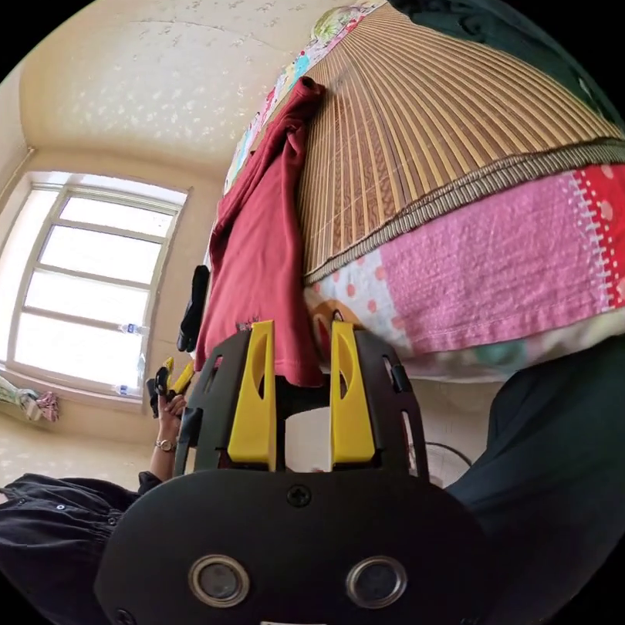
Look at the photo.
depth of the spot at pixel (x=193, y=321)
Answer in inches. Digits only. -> 33.4
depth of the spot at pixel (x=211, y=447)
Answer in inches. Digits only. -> 2.2
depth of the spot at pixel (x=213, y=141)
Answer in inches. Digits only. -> 59.3
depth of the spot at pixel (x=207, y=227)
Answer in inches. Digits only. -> 72.4
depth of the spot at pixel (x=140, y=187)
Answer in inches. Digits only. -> 60.7
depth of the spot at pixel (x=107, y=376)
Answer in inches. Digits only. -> 50.7
